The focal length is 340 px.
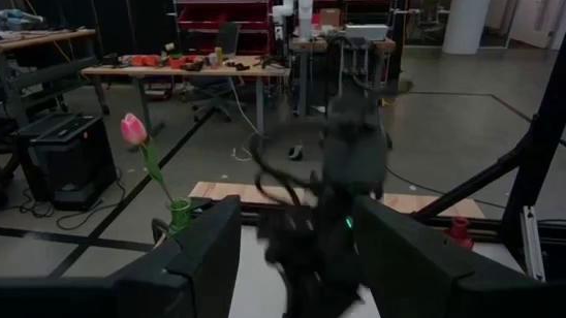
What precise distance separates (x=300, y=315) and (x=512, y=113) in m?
4.63

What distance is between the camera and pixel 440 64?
18.588ft

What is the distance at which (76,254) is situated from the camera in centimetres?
190.8

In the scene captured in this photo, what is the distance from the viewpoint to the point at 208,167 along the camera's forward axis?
288.3 centimetres

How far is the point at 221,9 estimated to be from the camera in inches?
158.76

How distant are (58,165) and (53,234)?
1.498ft

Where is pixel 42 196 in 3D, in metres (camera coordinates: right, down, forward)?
(-1.744, 0.274, 2.346)

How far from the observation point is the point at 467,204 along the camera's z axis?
862 mm

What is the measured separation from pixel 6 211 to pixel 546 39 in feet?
24.41

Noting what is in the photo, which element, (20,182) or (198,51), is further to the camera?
(198,51)

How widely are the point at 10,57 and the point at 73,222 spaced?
2.15m

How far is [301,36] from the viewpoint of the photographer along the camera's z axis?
264.0 centimetres

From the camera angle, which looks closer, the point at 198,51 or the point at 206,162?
the point at 206,162

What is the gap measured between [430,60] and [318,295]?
6.33 m

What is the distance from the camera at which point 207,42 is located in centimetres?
362.3

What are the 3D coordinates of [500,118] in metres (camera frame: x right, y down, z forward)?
(2.475, -0.466, 3.870)

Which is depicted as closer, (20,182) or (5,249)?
(5,249)

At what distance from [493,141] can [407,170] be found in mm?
1155

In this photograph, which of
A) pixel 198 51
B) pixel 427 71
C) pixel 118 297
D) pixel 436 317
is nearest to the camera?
pixel 118 297

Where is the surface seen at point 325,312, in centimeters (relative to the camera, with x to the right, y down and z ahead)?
(4.2, 15.3, 33.6)

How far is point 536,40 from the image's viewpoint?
5.59 meters

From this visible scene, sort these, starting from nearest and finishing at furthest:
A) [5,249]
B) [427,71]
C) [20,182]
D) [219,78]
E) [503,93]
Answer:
[5,249]
[20,182]
[219,78]
[503,93]
[427,71]

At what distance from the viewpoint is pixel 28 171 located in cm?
225.1
